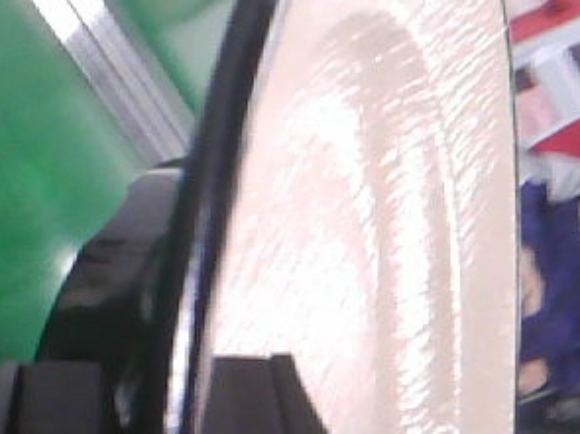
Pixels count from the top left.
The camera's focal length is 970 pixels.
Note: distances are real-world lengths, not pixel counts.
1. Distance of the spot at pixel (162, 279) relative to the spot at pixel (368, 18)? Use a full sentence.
The 3D distance between the spot at pixel (368, 18) and the spot at pixel (162, 279) comes to 4.1in.
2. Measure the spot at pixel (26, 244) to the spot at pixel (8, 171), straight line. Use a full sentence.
The vector from the spot at pixel (26, 244) to the spot at pixel (8, 171) has a length of 1.6in.
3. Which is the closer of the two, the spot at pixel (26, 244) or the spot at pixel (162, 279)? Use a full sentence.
Of the spot at pixel (26, 244) and the spot at pixel (162, 279), the shallower in depth is the spot at pixel (162, 279).
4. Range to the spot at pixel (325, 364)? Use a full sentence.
The spot at pixel (325, 364) lies at roughly 8.6in from the camera.
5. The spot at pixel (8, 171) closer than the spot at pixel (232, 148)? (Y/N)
N
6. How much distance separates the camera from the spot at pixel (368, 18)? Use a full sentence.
The distance from the camera to the spot at pixel (368, 18) is 7.5in.
